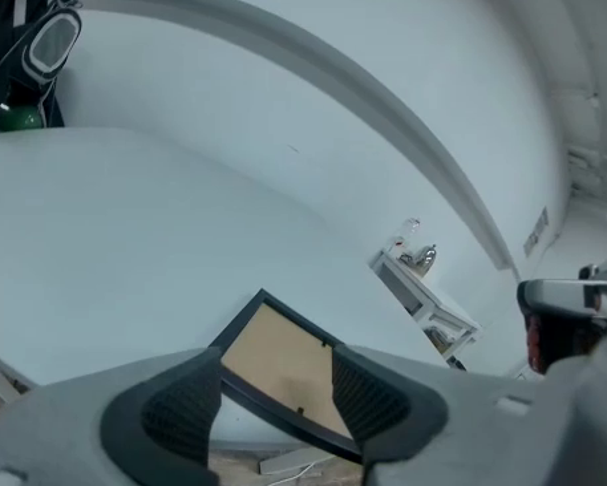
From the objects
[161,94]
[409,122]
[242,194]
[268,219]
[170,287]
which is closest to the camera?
[170,287]

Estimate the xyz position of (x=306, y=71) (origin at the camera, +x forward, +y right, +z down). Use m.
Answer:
(0.839, 0.033, -0.855)

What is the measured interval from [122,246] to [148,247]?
30 millimetres

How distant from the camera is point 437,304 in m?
0.889

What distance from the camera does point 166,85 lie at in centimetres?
72.2

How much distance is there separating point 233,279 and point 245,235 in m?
0.147

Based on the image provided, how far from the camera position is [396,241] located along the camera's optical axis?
135.4 cm

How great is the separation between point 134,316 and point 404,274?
4.128 ft

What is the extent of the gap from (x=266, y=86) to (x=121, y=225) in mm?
986

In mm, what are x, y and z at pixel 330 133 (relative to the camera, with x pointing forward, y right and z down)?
(996, 147, -576)

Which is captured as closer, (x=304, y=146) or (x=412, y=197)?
(x=304, y=146)

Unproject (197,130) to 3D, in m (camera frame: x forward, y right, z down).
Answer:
(0.855, -0.515, -0.573)

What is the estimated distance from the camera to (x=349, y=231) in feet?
4.147

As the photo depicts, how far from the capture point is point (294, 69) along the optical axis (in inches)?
32.55

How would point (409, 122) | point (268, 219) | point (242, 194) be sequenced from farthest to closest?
point (409, 122) > point (242, 194) > point (268, 219)

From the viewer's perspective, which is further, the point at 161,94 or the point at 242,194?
the point at 161,94

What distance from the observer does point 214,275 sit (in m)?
0.223

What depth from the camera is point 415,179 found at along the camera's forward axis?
1.198m

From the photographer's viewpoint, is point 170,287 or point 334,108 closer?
point 170,287

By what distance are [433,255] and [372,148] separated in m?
0.848

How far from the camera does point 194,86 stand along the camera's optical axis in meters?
0.763

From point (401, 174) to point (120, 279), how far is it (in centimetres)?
136.5

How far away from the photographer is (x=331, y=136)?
39.47 inches
